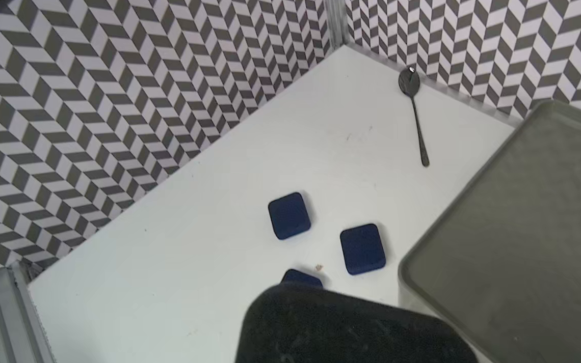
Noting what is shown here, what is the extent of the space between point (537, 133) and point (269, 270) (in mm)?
346

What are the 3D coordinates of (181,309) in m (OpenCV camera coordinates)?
(-0.144, 0.165, 0.471)

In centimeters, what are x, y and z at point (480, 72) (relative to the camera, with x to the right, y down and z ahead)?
(30.2, -16.0, 52.4)

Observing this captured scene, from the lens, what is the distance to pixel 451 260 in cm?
21.2

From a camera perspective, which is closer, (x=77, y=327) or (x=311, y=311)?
(x=311, y=311)

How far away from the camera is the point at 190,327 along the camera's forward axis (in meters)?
0.45

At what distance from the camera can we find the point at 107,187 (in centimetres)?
60.3

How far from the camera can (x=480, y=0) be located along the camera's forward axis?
0.46 meters

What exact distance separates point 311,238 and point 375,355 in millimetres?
410

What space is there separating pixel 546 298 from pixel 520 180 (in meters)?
0.08

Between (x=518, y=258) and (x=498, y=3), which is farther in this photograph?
(x=498, y=3)

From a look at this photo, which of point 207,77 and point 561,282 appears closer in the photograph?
point 561,282

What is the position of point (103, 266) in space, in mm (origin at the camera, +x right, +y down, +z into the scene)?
(-281, 123, 542)

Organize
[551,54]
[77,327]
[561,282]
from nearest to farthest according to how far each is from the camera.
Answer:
[561,282] → [551,54] → [77,327]

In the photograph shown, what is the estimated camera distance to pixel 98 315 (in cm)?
49.6

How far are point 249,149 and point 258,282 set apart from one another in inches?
9.32

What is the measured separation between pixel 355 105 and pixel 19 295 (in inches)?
23.63

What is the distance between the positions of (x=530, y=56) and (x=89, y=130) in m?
0.64

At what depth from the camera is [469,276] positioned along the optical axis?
0.20 meters

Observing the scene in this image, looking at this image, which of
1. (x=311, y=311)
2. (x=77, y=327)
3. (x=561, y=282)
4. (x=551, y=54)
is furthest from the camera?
(x=77, y=327)

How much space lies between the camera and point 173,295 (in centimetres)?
48.8

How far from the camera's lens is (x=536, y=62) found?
1.475 ft

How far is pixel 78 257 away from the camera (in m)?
0.56
